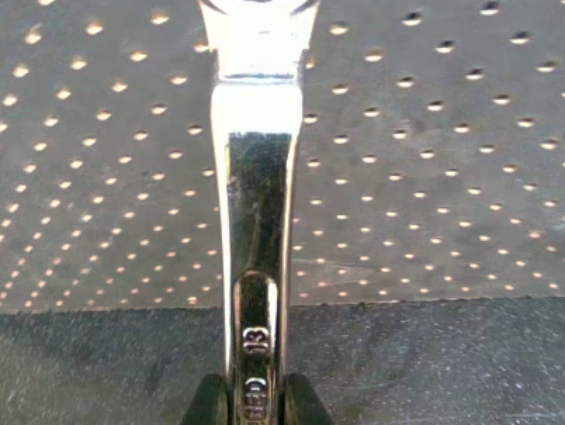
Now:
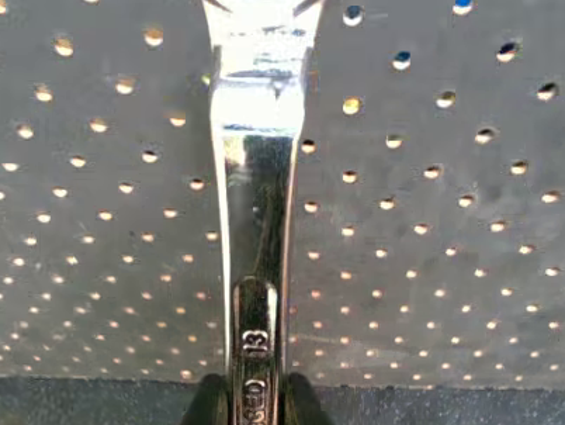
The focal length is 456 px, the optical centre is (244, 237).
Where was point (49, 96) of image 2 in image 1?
[84, 63]
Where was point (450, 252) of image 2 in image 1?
[394, 178]
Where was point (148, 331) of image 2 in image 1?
[160, 261]
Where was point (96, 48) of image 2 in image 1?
[118, 26]
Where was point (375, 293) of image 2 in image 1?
[341, 216]
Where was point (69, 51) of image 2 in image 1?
[97, 29]
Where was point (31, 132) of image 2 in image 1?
[69, 93]
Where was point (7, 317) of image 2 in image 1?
[43, 255]
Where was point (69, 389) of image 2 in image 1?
[95, 319]
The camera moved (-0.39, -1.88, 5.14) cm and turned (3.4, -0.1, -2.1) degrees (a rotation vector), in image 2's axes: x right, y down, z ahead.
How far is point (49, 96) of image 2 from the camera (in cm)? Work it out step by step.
Match in image 1: (84, 63)
Lens distortion: small
Without the rotation = (84, 63) rotated by (-3.4, 0.1, 2.1) degrees = (94, 88)
Parallax in x = 94 - 49 = 45 px
Pixels from centre = 94 - 244 = -150 px
Depth = (focal length × move right - pixels from centre × move ahead) / parallax = (456 × (-0.39) - (-150) × 5.14) / 45 = (-177.84 - (-771)) / 45 = 593.16 / 45 = 13.2 cm
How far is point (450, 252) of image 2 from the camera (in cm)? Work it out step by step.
Match in image 1: (394, 178)
Lens distortion: small
Without the rotation = (394, 178) rotated by (-3.4, 0.1, 2.1) degrees = (396, 211)
Parallax in x = 396 - 450 = -54 px
Pixels from centre = 396 - 244 = 152 px
Depth = (focal length × move right - pixels from centre × move ahead) / parallax = (456 × (-0.39) - 152 × 5.14) / (-54) = (-177.84 - 781.28) / (-54) = -959.12 / (-54) = 17.8 cm
